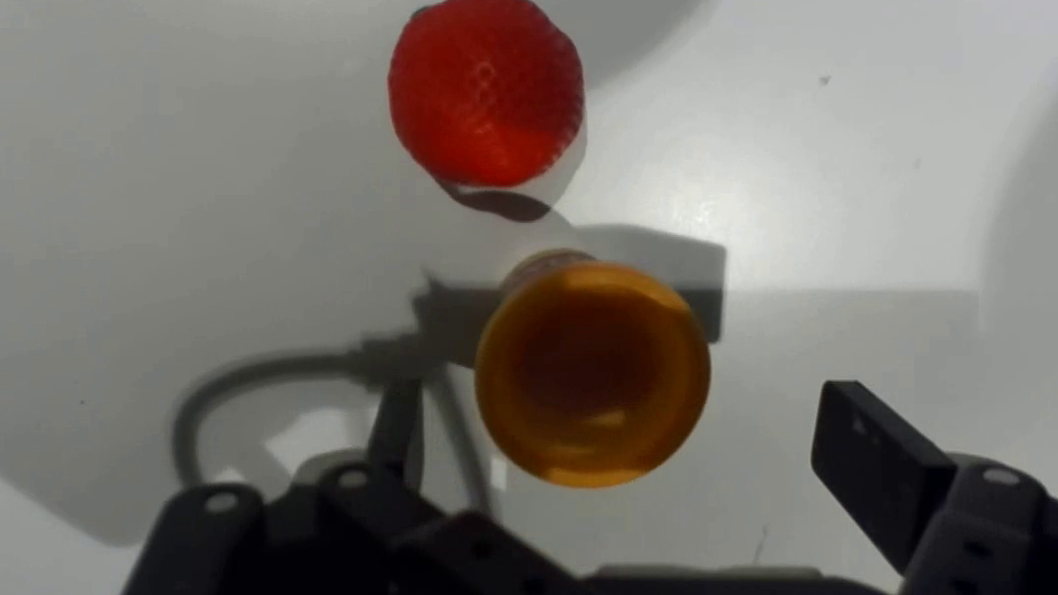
[request] Width across the orange container, please.
[reply] 5.2 cm
[request] Distance, the orange container at x=594, y=371 to the red toy strawberry at x=486, y=69?
[reply] 7.1 cm
